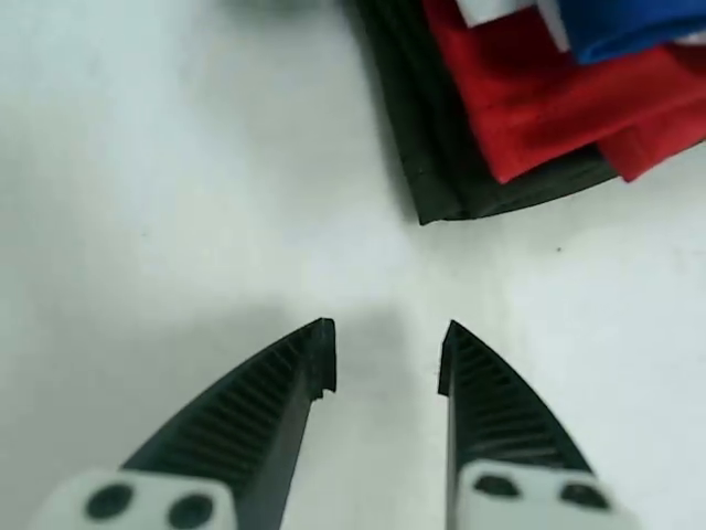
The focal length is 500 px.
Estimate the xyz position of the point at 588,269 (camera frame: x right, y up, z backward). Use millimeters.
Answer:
(62, -1, -137)

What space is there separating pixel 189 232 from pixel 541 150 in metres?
0.090

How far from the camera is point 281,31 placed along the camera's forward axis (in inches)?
5.42

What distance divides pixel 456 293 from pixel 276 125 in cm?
6.7

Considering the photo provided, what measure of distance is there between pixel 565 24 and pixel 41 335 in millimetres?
140

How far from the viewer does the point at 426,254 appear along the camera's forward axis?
13.4 cm

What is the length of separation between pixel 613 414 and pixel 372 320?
69 mm

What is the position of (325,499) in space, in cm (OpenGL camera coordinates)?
(-0.9, -5.9, -12.7)

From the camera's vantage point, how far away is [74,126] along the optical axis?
0.438 feet

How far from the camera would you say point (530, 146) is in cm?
10.9

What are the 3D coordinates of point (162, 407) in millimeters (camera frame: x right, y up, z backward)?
(-51, -36, -128)

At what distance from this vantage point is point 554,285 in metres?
0.135

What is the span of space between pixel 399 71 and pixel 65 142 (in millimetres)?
90

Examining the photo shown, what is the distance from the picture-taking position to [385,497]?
0.419 feet

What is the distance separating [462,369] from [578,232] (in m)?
0.057

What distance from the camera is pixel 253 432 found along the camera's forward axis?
3.58 inches

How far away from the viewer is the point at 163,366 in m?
0.129

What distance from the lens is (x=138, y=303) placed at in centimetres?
13.0
